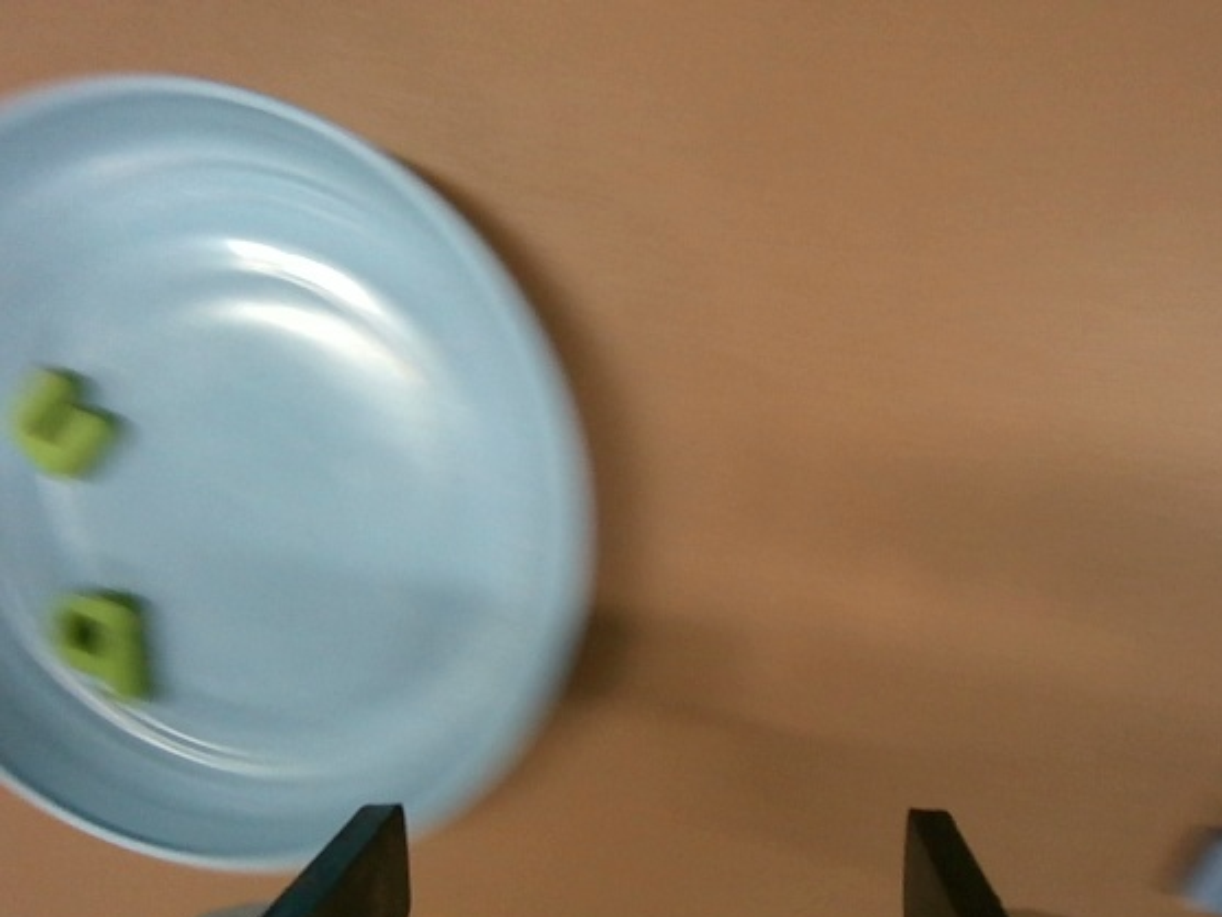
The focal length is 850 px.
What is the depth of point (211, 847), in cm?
23.2
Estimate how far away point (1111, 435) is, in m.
0.22
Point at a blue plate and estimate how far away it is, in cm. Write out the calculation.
Location: (338, 492)
Edge pixels: (295, 110), (295, 863)
Size in pixels = 863 - 110 = 753 px
Actual size ~ 18.9 cm
Distance from the camera = focal length * actual size / size in pixels = 850 * 18.9 / 753 = 21.3 cm
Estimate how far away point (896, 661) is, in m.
0.23
